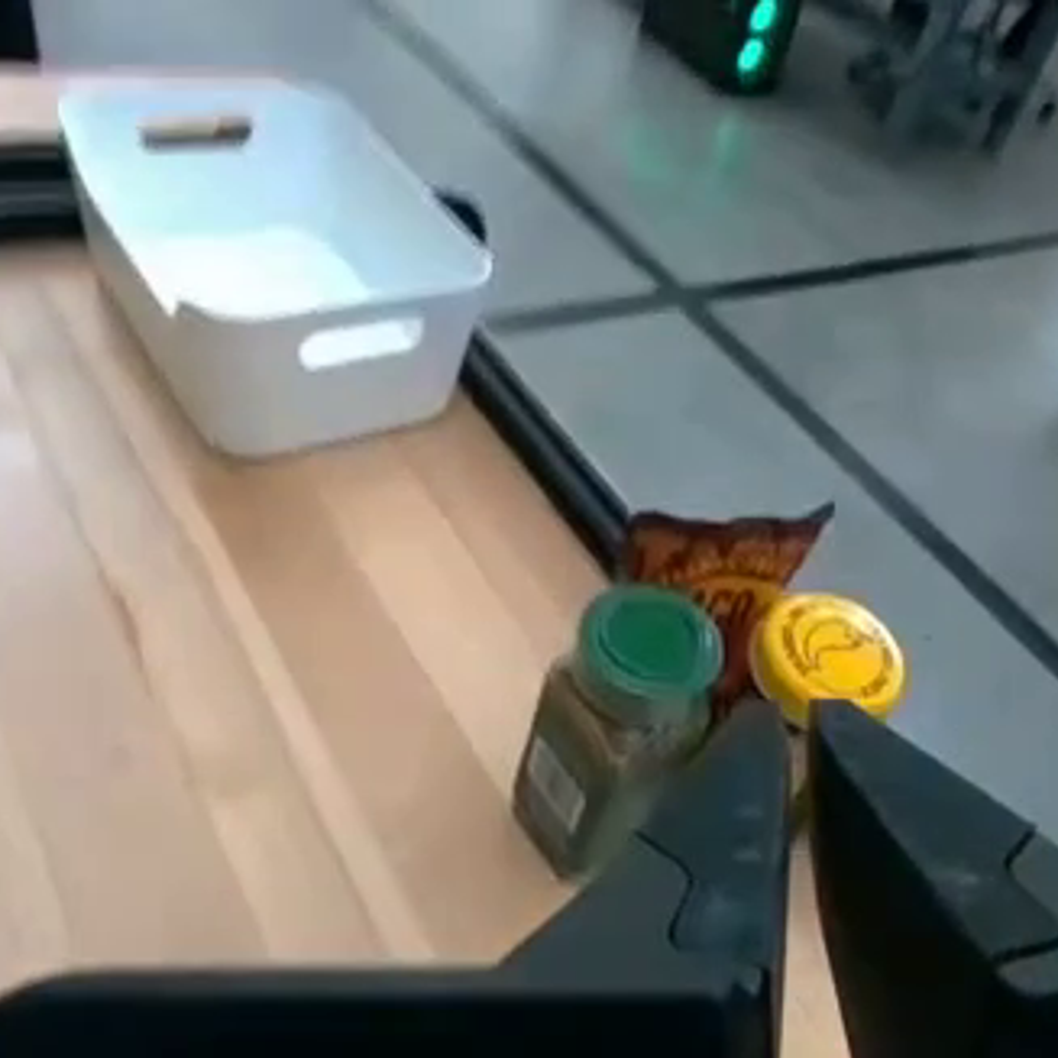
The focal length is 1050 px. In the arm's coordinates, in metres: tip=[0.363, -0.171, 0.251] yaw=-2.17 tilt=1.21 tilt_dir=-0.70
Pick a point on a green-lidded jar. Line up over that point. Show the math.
Green-lidded jar: at (613, 729)
Going straight down, the gripper lands: below the image
Error right in the image ≈ 0.013 m
Error up in the image ≈ 0.137 m
Image right, in the arm's axes = (cos(yaw), sin(yaw)) = (cos(-2.17), sin(-2.17)) = (-0.564, -0.826)
Image up, in the arm's axes = (-sin(yaw), cos(yaw)) = (0.826, -0.564)
Move = error right × image right + error up × image up = 0.013 × (-0.564, -0.826) + 0.137 × (0.826, -0.564) = (0.106, -0.088) m
Goal = tip + move = (0.363, -0.171) + (0.106, -0.088) = (0.469, -0.259) m
Length of the move = √(0.106² + (-0.088)²) = 0.138 m
Lined up before moving (within 0.02 m)? 0.138 ≥ 0.02, so no
